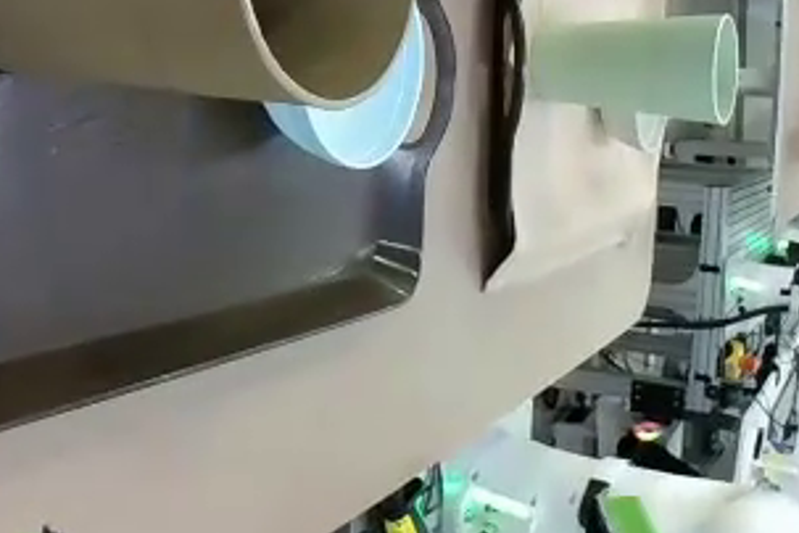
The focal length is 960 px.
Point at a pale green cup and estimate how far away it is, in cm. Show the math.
Position in the image: (673, 67)
Endpoints: (634, 22), (634, 112)
Span in the image = 112 - 22 = 90 px
True span ≈ 7.2 cm
Distance = focal length · true span / span in the image = 960 · 7.2 / 90 = 76.8 cm
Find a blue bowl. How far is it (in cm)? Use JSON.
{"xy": [357, 135], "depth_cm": 47.9}
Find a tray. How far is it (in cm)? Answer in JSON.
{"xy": [46, 246], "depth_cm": 38.4}
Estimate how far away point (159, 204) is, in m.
0.440
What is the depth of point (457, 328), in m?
0.727
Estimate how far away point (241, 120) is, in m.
0.485
